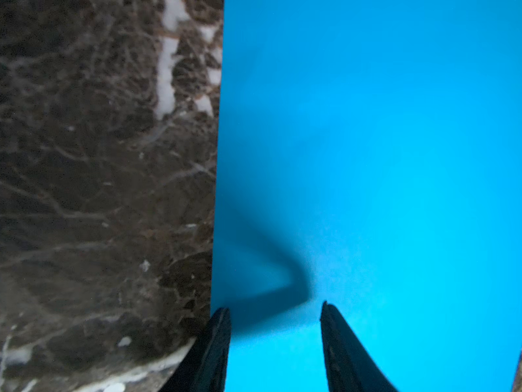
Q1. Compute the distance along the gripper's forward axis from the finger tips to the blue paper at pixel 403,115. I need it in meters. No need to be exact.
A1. That'd be 0.03m.

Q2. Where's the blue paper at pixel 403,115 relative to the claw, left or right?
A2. Should be right.

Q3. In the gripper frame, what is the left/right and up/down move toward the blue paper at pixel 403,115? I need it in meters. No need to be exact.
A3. You'd move 0.06m to the right and 0.07m up.

